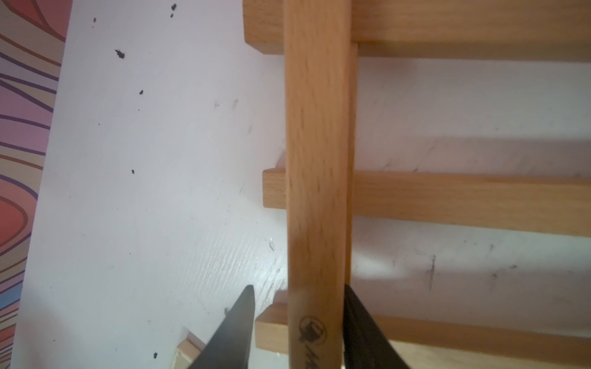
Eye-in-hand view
- I want the one farther from the camera, the point at (376, 252) or the point at (163, 339).
- the point at (163, 339)
- For this image, is the camera closer to the point at (216, 132) or not, when compared with the point at (397, 106)? (Y/N)
- N
- Estimate the distance that separates the point at (216, 132) and the point at (182, 172). Report lengths in meters.
- ~0.039 m
- Give me the range from the camera to the point at (541, 335). Report lengths in meters.
- Somewhere near 0.090 m.
